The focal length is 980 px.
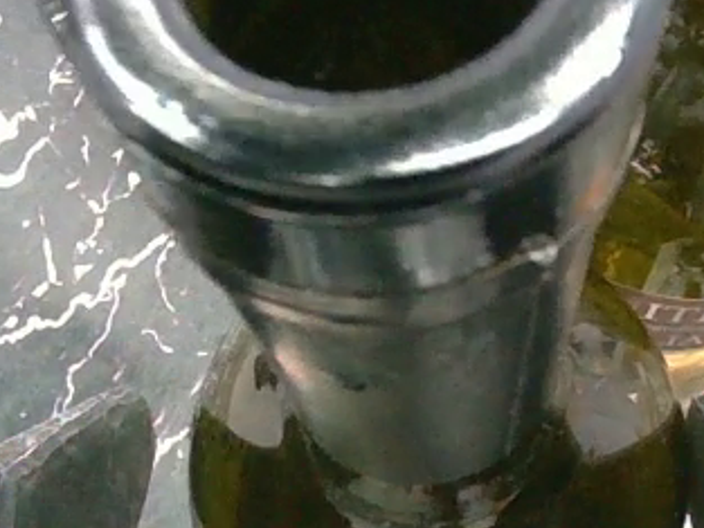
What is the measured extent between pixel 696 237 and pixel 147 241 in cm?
25.0

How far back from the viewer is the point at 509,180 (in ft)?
0.172

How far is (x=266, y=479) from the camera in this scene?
0.398ft

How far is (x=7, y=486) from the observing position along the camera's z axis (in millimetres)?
106

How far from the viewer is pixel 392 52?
7.6cm

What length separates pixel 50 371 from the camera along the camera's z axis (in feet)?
1.155

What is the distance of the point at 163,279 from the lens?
0.364 meters

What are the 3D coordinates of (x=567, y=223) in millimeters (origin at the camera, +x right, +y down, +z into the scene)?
(13, -3, 59)

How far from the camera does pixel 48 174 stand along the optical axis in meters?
0.386

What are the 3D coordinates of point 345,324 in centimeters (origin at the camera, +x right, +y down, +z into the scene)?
(0.0, 0.4, 6.3)

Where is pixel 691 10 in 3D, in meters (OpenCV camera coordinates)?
(0.049, -0.037, 0.136)

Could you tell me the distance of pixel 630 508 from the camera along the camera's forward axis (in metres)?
0.121

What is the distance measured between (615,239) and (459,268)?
0.365 feet

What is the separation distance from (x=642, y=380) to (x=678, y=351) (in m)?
0.068

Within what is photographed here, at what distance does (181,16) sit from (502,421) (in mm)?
47

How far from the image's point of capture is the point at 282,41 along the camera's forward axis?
0.240 feet
